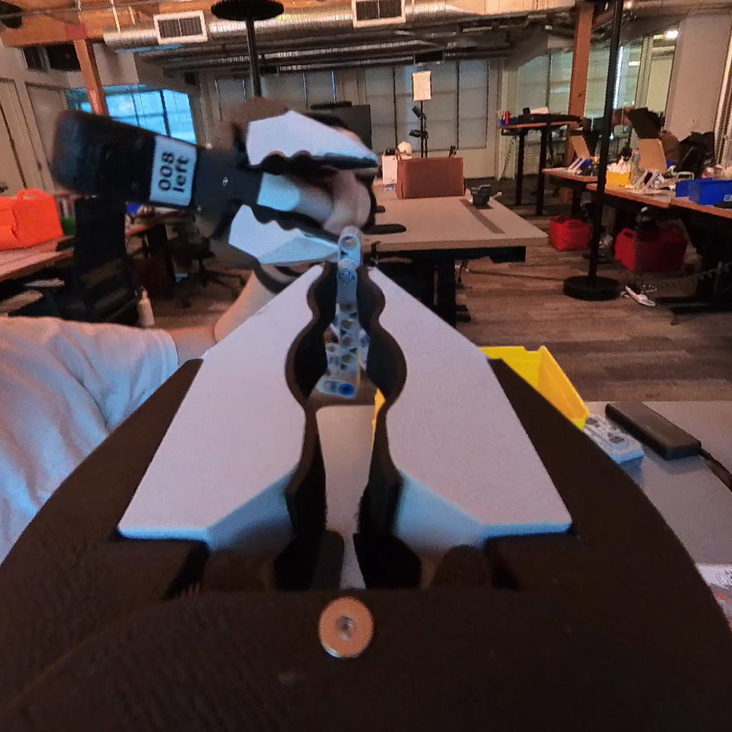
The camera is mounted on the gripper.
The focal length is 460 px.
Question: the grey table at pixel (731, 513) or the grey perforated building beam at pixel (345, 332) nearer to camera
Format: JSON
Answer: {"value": "grey perforated building beam"}

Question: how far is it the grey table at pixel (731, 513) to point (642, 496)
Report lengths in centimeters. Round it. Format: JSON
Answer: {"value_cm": 69}

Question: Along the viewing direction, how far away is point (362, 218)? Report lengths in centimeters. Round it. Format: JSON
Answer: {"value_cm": 29}

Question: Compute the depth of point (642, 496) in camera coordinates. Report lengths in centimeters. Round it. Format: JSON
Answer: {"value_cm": 7}

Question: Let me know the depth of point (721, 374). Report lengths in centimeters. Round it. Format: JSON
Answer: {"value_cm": 229}

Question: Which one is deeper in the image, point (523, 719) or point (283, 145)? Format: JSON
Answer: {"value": "point (283, 145)"}

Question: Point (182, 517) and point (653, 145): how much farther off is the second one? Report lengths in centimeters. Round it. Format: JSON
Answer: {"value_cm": 296}

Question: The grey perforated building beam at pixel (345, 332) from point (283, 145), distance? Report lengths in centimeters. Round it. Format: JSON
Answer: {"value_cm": 12}

